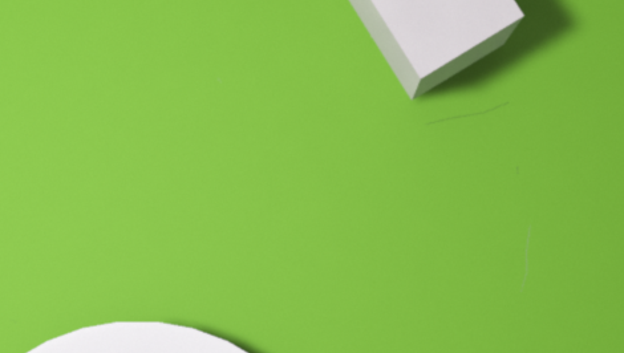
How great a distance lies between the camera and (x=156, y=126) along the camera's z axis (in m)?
0.502

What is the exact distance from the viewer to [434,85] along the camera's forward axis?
49.8 cm

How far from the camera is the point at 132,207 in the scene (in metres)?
0.499

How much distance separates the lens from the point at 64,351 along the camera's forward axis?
0.481 meters

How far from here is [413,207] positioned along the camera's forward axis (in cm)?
49.6

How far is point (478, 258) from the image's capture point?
493 millimetres

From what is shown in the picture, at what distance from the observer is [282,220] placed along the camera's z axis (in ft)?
1.631

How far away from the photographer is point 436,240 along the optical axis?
494 mm
